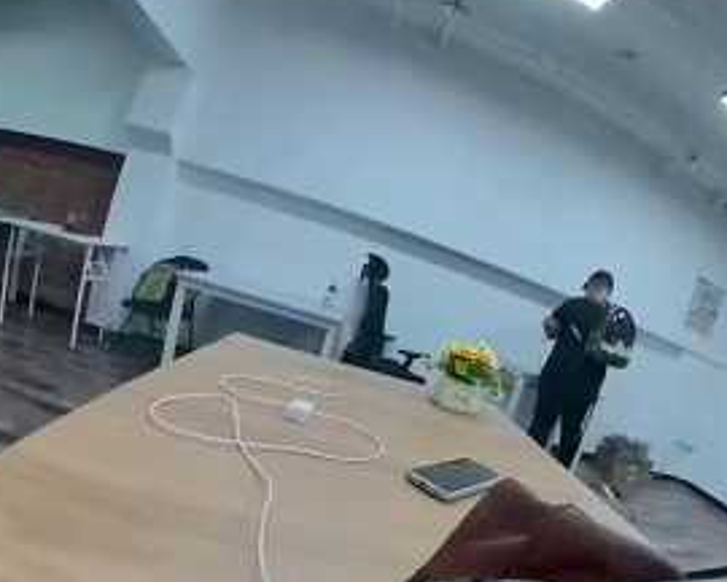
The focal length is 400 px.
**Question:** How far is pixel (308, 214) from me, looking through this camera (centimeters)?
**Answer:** 333.2

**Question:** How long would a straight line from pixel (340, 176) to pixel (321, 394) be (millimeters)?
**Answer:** 2672

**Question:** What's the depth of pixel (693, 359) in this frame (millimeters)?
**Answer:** 3251

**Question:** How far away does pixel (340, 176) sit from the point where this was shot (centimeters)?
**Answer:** 325.1

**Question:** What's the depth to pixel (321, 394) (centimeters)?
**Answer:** 81.1

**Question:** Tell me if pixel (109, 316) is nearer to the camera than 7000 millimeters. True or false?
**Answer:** True

